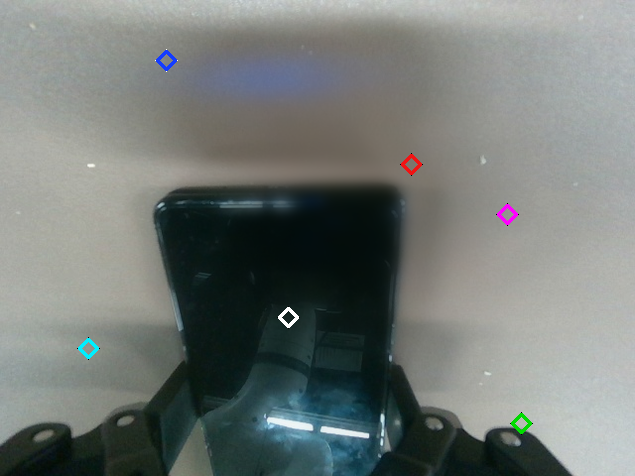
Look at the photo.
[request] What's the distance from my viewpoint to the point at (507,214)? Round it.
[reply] 0.12 metres
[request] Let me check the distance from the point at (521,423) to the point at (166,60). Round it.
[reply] 0.19 metres
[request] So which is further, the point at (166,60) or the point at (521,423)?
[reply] the point at (521,423)
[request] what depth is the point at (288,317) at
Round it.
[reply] 0.12 metres
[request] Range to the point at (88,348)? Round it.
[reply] 0.14 metres
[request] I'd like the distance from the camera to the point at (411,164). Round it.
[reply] 0.11 metres
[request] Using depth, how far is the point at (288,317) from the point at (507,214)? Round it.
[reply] 0.08 metres
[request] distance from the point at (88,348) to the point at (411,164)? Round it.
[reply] 0.13 metres
